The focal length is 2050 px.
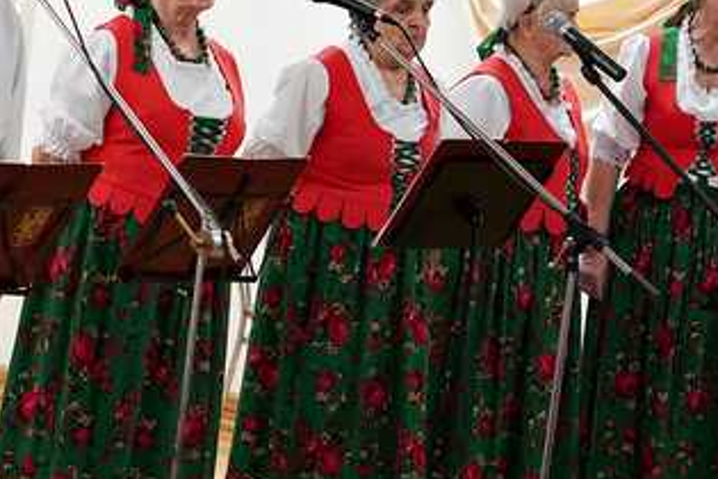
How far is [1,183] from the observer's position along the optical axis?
12.1 ft

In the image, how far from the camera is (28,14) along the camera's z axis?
8091mm

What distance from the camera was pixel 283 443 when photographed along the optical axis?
17.3ft

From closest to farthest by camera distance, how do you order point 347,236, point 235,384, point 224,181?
point 224,181 → point 347,236 → point 235,384

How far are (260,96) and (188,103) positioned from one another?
3.41 m

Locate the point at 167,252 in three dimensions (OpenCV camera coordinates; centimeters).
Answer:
(-39, 3, 420)

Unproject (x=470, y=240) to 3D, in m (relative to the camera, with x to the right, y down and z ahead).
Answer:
(0.25, 0.00, 4.56)

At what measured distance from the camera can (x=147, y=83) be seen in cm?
479

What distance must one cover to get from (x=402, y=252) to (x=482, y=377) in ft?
1.74

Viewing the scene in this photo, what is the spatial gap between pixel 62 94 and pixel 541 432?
1762 millimetres

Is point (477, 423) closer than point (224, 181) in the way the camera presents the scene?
No

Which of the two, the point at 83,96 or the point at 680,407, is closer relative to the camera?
the point at 83,96

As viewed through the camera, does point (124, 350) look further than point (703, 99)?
No

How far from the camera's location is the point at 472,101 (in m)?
5.57

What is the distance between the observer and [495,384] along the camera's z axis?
566 centimetres

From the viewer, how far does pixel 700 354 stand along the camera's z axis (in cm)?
586

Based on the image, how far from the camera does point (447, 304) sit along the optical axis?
5516 mm

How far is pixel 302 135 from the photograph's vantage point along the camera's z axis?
5.20 meters

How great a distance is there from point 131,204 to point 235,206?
569 millimetres

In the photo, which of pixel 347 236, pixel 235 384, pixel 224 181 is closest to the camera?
pixel 224 181

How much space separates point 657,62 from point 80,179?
96.8 inches

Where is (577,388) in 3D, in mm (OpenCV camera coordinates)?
(619, 423, 5895)

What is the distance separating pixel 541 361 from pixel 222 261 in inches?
78.6
